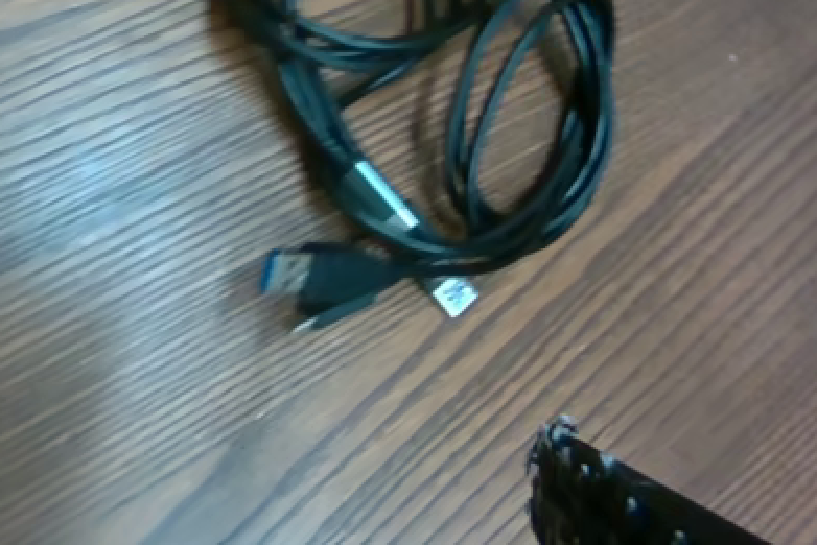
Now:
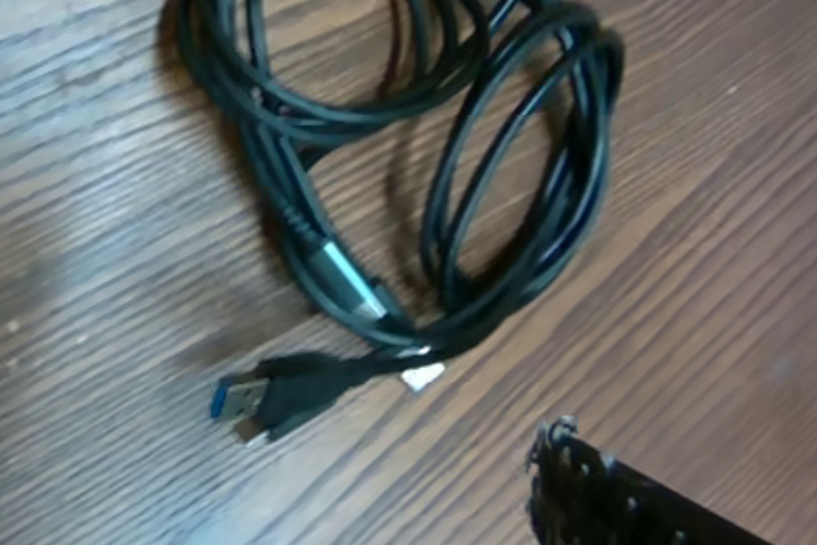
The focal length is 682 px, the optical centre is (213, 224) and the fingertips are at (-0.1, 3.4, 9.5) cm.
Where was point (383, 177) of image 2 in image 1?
[409, 125]
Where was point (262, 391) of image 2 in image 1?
[306, 266]
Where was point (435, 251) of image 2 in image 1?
[457, 176]
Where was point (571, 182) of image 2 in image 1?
[582, 132]
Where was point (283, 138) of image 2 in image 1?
[313, 70]
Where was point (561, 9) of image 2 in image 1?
out of view
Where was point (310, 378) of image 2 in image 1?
[351, 259]
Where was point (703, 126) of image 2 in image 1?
[708, 89]
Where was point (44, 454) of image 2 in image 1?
[114, 357]
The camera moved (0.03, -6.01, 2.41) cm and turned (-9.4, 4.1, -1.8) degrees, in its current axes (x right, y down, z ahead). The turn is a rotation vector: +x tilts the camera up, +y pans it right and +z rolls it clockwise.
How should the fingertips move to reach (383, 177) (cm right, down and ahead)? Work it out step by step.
Match in image 1: (409, 125)
Lens distortion: small
Corrected for the turn = (409, 125) rotated by (9.4, -4.1, 1.8) degrees = (368, 15)
Disparity in y = 15 − 177 = -162 px
Pixels from centre = 15 − 224 = -209 px
Depth = (focal length × move down − pixels from centre × move ahead) / disparity = (682 × (-6.01) − (-209) × 2.41) / (-162) = (-4098.82 − (-503.69)) / (-162) = -3595.13 / (-162) = 22.2 cm
Right of the camera = (x − centre x) × depth / focal length = (383 − 213) × 22.2 / 682 = 5.5 cm
Down from the camera = (y − centre y) × depth / focal length = (177 − 224) × 22.2 / 682 = -1.5 cm
From the fingertips = (right, down, depth) − fingertips = (5.5, -1.5, 22.2) − (-0.1, 3.4, 9.5) = (5.6, -4.9, 12.7) cm
Would the fingertips close on that exact spot? no
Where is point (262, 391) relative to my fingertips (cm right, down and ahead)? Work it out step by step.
Match in image 1: (306, 266)
Lens distortion: small
Corrected for the turn = (306, 266) rotated by (9.4, -4.1, 1.8) degrees = (257, 156)
Disparity in y = 156 − 391 = -235 px
Pixels from centre = 156 − 224 = -68 px
Depth = (focal length × move down − pixels from centre × move ahead) / disparity = (682 × (-6.01) − (-68) × 2.41) / (-235) = (-4098.82 − (-163.88)) / (-235) = -3934.94 / (-235) = 16.7 cm
Right of the camera = (x − centre x) × depth / focal length = (262 − 213) × 16.7 / 682 = 1.2 cm
Down from the camera = (y − centre y) × depth / focal length = (391 − 224) × 16.7 / 682 = 4.1 cm
From the fingertips = (right, down, depth) − fingertips = (1.2, 4.1, 16.7) − (-0.1, 3.4, 9.5) = (1.3, 0.7, 7.2) cm
Would the fingertips close on that exact spot? no
